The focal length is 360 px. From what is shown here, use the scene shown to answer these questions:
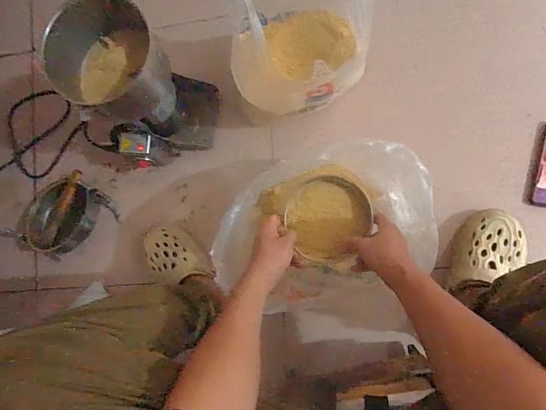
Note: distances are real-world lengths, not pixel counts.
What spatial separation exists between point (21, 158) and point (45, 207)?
15.8 cm

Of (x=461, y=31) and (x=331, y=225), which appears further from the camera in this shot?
(x=461, y=31)

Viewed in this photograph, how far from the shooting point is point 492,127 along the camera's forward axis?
818mm

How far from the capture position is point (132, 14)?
0.578 metres

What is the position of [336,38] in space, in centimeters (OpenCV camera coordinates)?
(11.8, -30.5, 69.1)

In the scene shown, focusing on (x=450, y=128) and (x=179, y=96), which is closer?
(x=179, y=96)

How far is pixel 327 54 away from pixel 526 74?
42.2 centimetres

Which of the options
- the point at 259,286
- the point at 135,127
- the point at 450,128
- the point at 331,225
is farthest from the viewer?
the point at 450,128

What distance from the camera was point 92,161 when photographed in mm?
816

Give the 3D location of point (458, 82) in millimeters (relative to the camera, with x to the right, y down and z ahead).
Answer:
(425, -278, 847)

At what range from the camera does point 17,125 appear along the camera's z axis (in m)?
0.871

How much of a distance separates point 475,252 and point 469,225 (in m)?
0.063

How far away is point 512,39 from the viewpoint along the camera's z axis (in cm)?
76.8

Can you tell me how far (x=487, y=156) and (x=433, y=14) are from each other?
343 millimetres

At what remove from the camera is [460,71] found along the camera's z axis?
84.1 centimetres

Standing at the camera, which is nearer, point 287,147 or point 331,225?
point 331,225

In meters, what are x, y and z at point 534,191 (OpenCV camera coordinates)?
(0.501, -0.023, 0.690)

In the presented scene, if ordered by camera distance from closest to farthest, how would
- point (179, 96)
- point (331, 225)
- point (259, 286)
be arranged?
point (259, 286), point (331, 225), point (179, 96)

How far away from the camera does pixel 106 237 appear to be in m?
0.808

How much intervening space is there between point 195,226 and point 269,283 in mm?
337

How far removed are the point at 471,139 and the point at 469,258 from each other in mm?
340

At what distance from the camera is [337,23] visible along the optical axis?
0.691 metres

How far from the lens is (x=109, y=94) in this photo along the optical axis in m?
0.644
